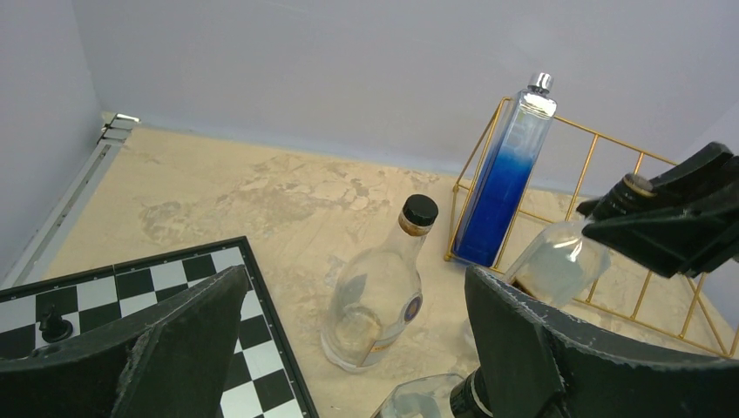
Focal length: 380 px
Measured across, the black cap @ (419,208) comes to 27 mm.
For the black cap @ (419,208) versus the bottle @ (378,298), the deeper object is the bottle.
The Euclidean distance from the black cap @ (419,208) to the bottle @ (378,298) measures 103 mm.
